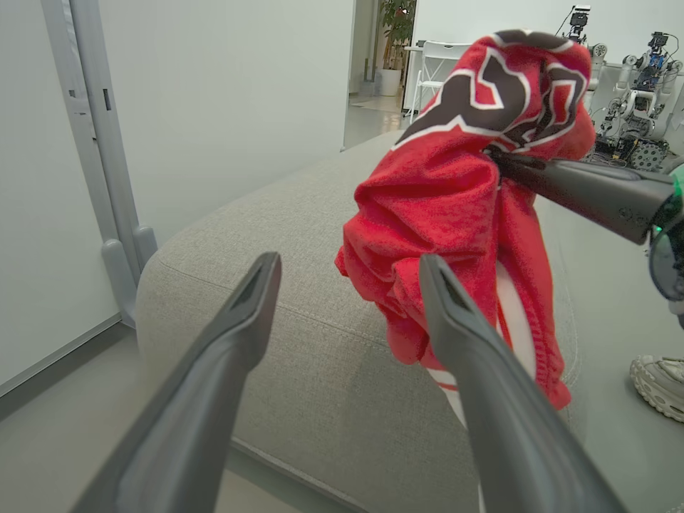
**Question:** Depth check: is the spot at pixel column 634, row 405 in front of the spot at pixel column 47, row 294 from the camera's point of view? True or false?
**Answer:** false

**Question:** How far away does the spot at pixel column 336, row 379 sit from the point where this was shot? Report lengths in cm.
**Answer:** Along the camera's viewing axis, the spot at pixel column 336, row 379 is 34.5 cm out.

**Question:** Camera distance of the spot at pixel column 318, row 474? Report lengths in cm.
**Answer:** Looking through the camera, the spot at pixel column 318, row 474 is about 40.1 cm away.

